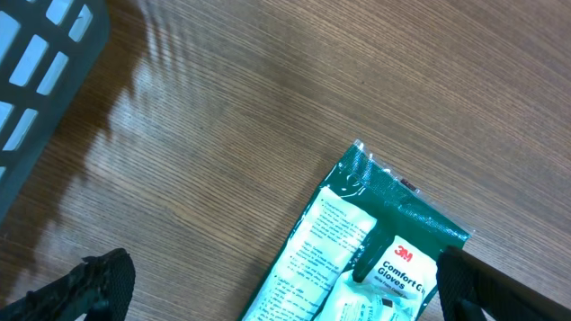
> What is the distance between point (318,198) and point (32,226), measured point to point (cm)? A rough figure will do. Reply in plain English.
The Euclidean distance from point (318,198) to point (32,226) measures 21 cm.
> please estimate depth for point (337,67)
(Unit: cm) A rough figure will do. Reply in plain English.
The camera sees point (337,67) at a depth of 25 cm.
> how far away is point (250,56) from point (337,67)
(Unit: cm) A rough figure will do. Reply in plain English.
The vector from point (337,67) to point (250,56) has a length of 7 cm.
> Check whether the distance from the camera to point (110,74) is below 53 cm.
Yes
